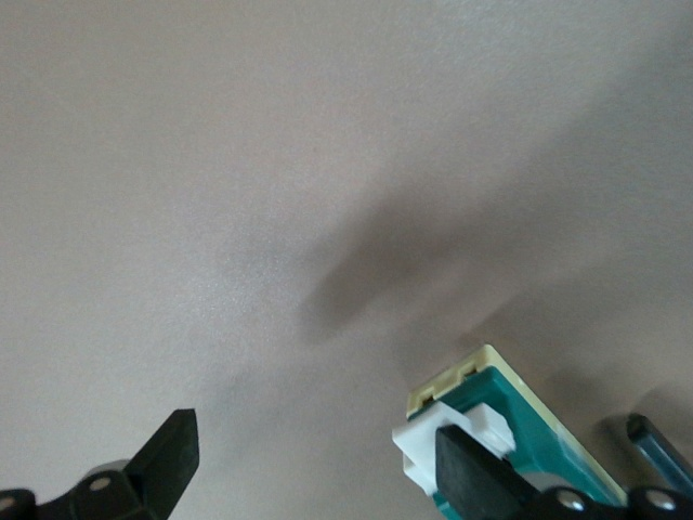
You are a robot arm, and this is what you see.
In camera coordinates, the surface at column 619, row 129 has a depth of 140 mm.
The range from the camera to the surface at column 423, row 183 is 159 mm.
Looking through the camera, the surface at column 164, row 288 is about 200 mm away.
